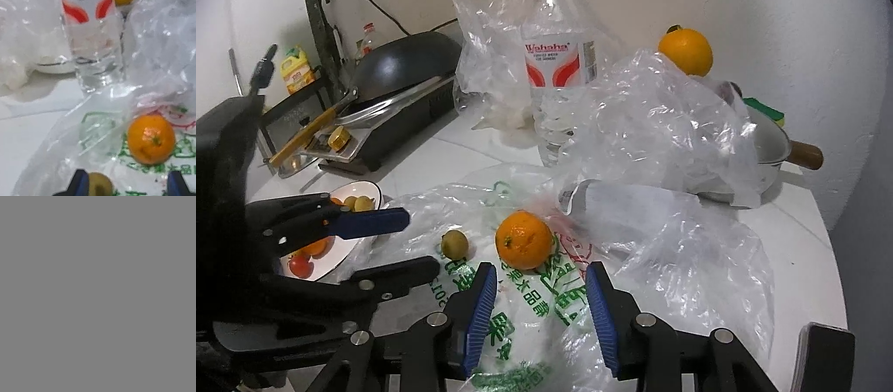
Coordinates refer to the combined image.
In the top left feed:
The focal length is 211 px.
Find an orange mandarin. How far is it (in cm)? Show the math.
Pixel: (151, 139)
Opposite edges: (147, 114), (154, 164)
Size in pixels = sqrt((154 - 147)^2 + (164 - 114)^2) = 50 px
Real size: about 4.5 cm
Depth = focal length * real size / size in pixels = 211 * 4.5 / 50 = 19.0 cm
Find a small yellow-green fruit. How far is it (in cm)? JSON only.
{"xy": [99, 186], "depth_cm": 16.6}
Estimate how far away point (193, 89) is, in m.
0.19
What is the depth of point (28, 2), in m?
0.21
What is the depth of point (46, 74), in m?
0.34
